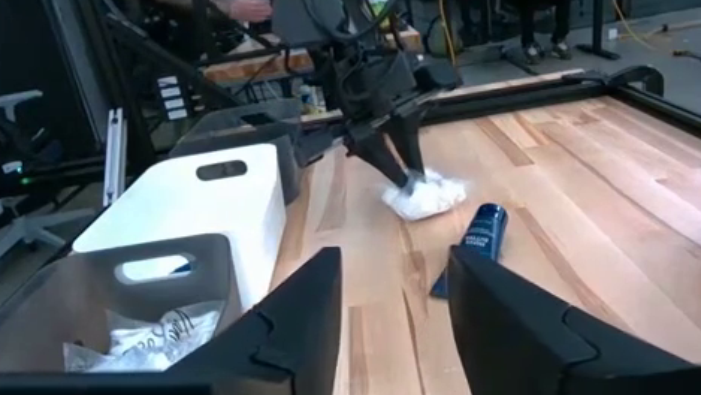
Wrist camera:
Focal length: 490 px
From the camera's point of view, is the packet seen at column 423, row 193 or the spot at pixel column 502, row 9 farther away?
The spot at pixel column 502, row 9
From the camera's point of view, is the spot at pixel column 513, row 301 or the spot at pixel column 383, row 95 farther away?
The spot at pixel column 383, row 95
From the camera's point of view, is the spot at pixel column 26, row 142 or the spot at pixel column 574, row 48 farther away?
The spot at pixel column 574, row 48
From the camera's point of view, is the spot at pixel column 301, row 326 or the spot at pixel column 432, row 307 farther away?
The spot at pixel column 432, row 307
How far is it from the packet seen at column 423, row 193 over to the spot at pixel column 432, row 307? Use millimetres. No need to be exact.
~156 millimetres
